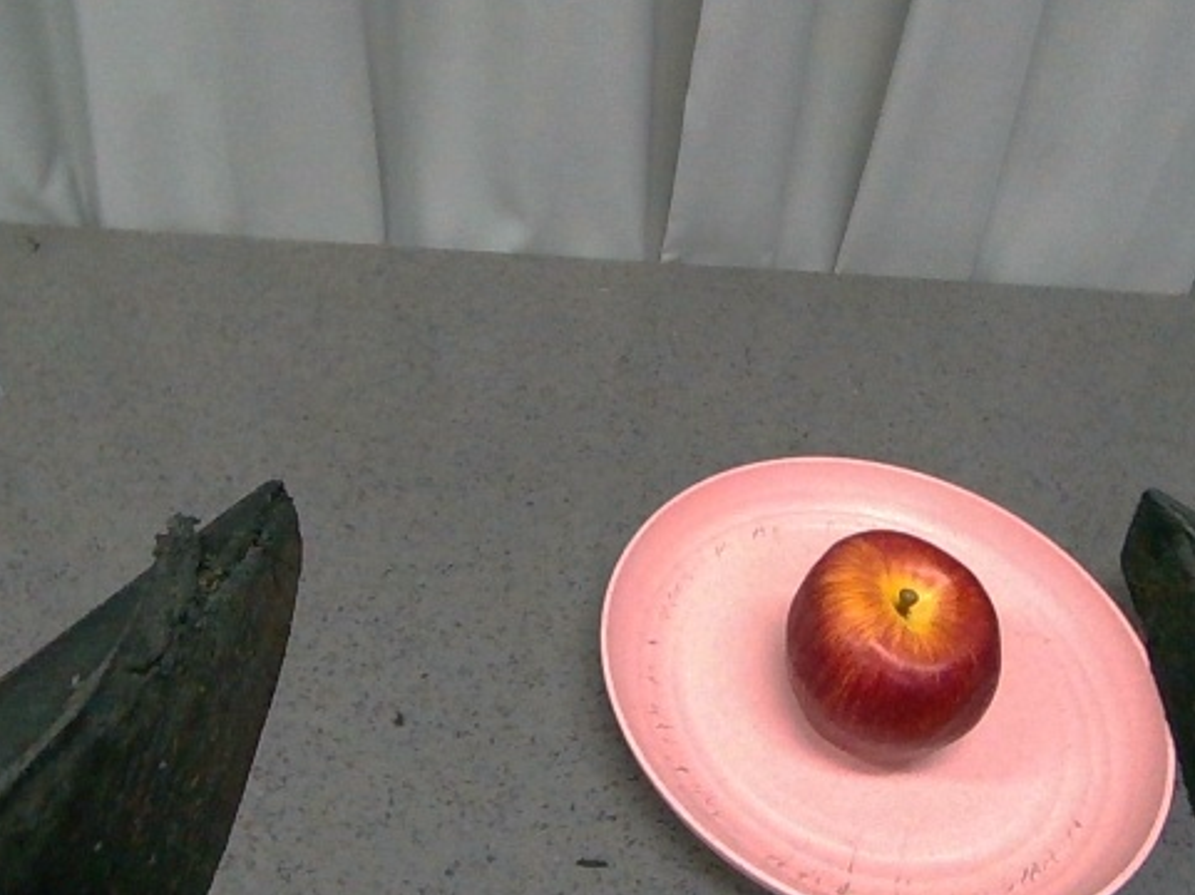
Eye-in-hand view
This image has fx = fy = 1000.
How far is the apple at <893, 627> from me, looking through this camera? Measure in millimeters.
Maybe 350 millimeters.

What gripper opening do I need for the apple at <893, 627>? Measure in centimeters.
About 7.4 centimeters.

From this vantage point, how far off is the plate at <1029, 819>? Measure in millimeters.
I'd say 365 millimeters.

